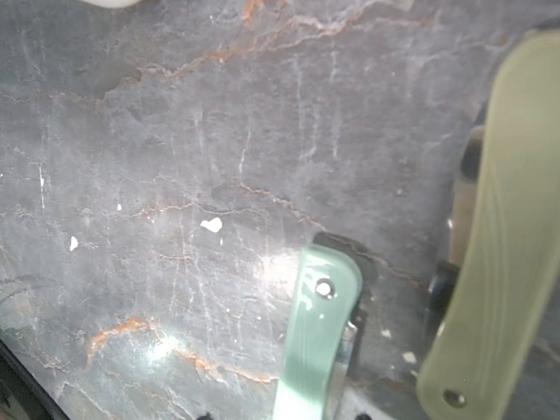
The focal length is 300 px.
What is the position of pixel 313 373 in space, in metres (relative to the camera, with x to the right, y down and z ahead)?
(0.012, 0.055, 0.109)

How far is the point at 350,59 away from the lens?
94mm

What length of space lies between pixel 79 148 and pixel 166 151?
7.1 centimetres

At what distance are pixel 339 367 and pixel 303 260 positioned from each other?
4.1cm

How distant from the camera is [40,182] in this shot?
0.202 metres

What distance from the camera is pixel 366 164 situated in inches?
3.79

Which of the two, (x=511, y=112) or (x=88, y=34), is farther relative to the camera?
(x=88, y=34)

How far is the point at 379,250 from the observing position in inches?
3.86

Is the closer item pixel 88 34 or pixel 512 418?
pixel 512 418

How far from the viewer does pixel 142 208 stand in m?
0.154

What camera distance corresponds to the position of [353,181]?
0.325 feet

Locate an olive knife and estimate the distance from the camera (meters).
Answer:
[518,236], 0.074 meters

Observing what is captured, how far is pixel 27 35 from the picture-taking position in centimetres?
18.6

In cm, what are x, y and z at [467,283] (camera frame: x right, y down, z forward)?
(5.2, 1.9, 8.3)

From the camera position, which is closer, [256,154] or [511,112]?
[511,112]

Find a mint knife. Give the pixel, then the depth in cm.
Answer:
[312,345], 10.7 cm

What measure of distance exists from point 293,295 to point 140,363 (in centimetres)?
11.4

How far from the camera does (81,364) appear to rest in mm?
208

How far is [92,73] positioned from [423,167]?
0.165 meters
